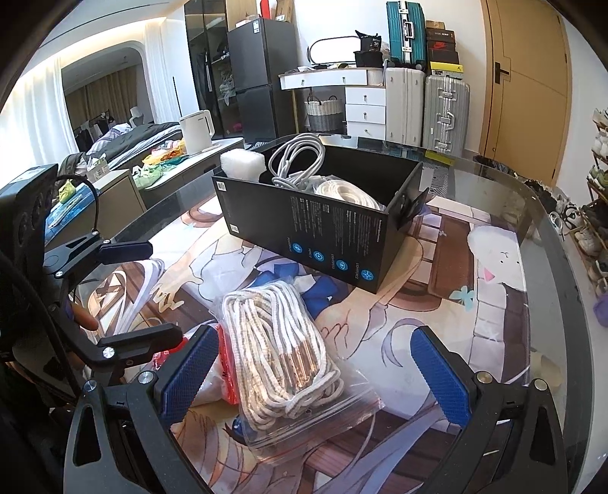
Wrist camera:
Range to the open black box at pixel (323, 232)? Approximately 16.8 cm.
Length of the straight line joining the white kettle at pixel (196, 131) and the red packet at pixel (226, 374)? They're about 121.4 cm apart.
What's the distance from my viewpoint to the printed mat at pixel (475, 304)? Around 16.1 cm.
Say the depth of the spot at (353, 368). The spot at (353, 368) sits about 13.7 cm away.
